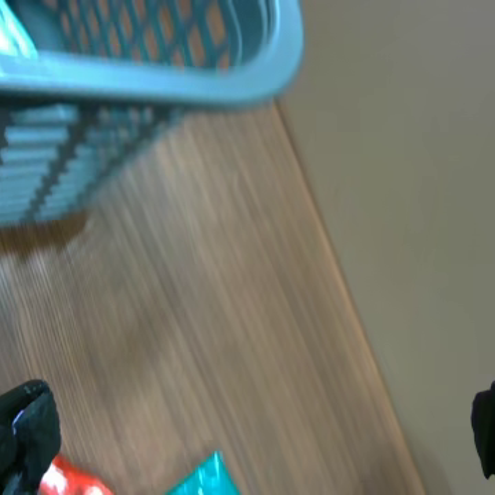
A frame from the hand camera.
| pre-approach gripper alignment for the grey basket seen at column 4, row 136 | Left 0.12 meters, up 0.03 meters |
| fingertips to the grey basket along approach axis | 0.13 meters |
